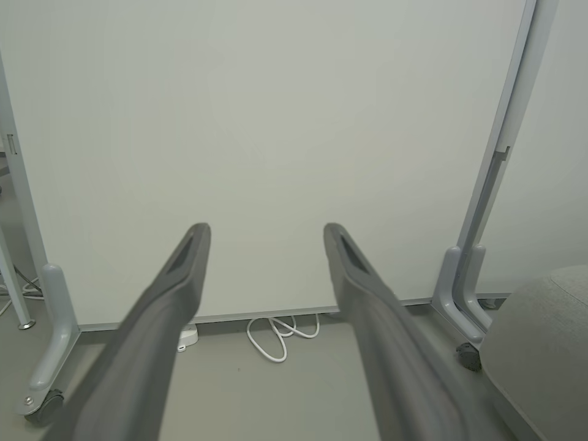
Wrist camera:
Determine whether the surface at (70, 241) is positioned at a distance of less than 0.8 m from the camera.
yes
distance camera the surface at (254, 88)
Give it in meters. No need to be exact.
0.54
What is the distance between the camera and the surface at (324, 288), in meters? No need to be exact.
0.77
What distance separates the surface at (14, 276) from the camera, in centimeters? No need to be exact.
70
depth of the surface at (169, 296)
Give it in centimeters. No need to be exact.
8
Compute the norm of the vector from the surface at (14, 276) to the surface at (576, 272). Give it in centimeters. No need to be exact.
121
